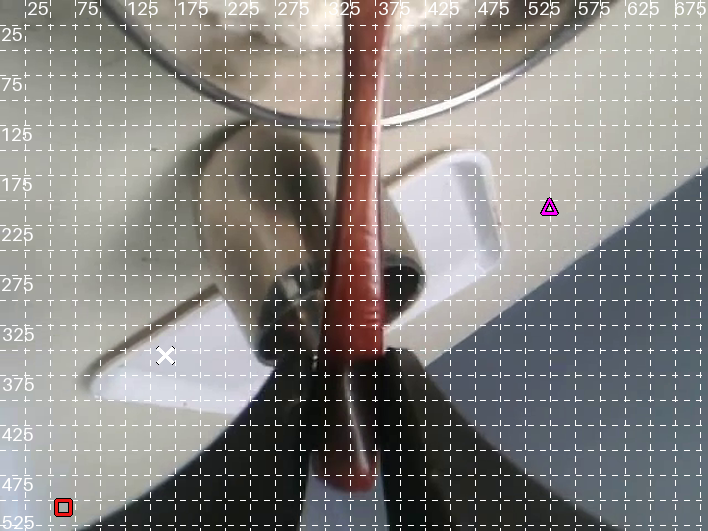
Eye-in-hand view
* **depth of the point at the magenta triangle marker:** 16.2 inches.
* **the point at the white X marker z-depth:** 12.9 inches.
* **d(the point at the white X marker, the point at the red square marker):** 10.5 inches.
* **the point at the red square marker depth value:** 19.0 inches.
